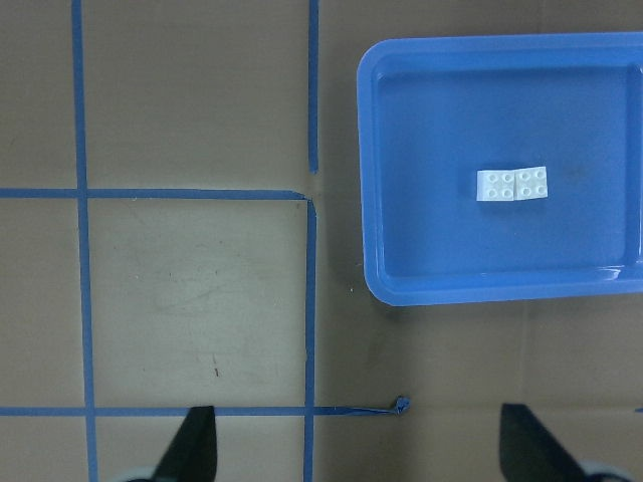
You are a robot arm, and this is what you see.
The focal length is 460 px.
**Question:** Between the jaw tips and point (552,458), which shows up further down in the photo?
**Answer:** point (552,458)

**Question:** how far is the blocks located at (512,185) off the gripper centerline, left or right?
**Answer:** right by 183 mm

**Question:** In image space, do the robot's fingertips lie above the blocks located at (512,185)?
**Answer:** no

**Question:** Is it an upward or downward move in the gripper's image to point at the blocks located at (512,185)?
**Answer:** up

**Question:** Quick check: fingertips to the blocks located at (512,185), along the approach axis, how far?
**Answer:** 332 mm

